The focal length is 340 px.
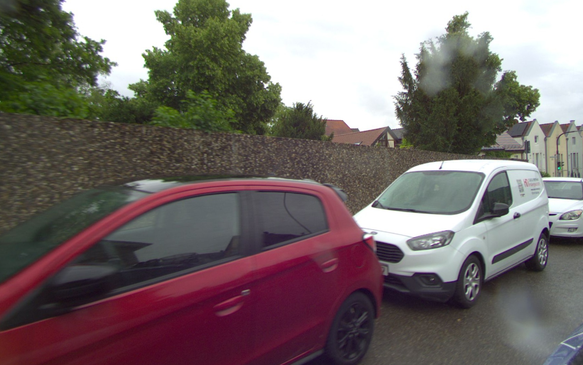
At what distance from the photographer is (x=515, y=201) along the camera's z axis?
4.83 m

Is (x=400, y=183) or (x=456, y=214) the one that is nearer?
(x=456, y=214)

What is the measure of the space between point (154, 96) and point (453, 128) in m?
14.8

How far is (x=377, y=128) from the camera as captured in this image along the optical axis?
3647cm

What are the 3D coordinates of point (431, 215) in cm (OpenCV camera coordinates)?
(170, 38, 416)

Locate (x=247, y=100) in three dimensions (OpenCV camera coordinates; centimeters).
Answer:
(-246, -442, 1919)

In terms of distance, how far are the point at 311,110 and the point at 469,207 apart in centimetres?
2790

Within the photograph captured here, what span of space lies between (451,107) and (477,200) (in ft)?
39.2

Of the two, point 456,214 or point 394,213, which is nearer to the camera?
point 456,214

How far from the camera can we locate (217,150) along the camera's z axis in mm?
6467

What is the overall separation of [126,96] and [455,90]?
51.0ft

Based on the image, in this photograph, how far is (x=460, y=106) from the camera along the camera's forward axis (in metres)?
15.4

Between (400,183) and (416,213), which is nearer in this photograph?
(416,213)

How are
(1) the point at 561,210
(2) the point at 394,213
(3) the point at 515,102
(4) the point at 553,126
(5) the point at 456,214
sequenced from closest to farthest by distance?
(5) the point at 456,214, (2) the point at 394,213, (1) the point at 561,210, (3) the point at 515,102, (4) the point at 553,126

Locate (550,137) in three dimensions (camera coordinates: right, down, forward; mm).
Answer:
(42272, -7113, 55126)

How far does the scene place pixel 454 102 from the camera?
14.7 m

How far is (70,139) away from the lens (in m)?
4.96

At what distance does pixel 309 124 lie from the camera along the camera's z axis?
98.4ft

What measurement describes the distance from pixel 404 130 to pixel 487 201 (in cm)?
1341

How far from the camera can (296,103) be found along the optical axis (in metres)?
31.5

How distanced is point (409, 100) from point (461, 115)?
2.69 metres

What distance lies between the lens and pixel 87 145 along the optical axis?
16.7 feet

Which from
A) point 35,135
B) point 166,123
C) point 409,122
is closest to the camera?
point 35,135
